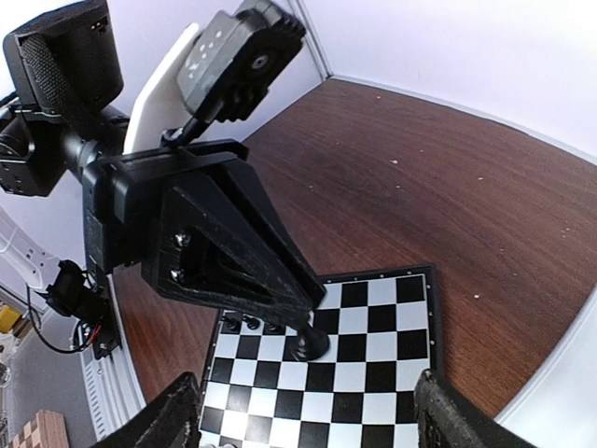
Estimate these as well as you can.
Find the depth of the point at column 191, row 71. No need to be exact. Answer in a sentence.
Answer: The point at column 191, row 71 has a depth from the camera of 11 cm.
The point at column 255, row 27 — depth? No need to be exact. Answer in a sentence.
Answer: The camera sees the point at column 255, row 27 at a depth of 9 cm.
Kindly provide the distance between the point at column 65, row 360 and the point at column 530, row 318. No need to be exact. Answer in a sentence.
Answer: The distance from the point at column 65, row 360 to the point at column 530, row 318 is 78 cm.
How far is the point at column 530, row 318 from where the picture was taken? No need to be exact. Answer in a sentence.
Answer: From where the picture was taken, the point at column 530, row 318 is about 26 cm away.
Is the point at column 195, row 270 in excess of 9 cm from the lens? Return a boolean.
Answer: true
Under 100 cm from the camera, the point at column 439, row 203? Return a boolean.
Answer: true
